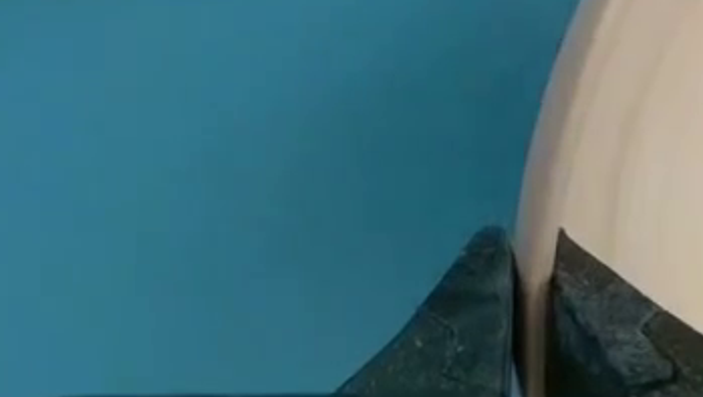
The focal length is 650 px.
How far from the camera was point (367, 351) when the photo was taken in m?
0.222

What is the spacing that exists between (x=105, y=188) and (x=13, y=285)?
35 mm

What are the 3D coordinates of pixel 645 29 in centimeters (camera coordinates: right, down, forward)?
(5.1, -2.9, 10.4)

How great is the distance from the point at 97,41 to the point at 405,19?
0.090 m

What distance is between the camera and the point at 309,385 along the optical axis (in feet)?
0.721

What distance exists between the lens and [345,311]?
0.717 ft

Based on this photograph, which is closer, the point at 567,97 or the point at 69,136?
the point at 567,97

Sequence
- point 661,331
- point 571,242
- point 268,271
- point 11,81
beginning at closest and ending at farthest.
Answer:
1. point 661,331
2. point 571,242
3. point 11,81
4. point 268,271

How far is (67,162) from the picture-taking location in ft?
0.646

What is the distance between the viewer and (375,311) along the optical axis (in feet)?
0.723

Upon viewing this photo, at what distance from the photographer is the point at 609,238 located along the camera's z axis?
0.114 m

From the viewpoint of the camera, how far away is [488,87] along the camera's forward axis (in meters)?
0.218

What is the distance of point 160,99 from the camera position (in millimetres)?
199

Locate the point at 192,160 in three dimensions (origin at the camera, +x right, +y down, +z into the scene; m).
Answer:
(-0.046, -0.012, 0.203)

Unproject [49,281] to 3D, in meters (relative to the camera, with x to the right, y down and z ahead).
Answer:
(-0.083, 0.022, 0.201)

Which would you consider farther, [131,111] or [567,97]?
[131,111]

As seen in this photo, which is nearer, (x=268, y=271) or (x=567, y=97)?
(x=567, y=97)

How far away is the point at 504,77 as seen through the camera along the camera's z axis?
0.218 metres

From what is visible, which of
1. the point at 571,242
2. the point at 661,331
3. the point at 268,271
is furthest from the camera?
the point at 268,271

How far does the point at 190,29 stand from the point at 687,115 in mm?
142

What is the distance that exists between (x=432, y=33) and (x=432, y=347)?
0.532 ft

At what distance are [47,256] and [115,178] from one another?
28mm

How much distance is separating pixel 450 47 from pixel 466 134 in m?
0.030
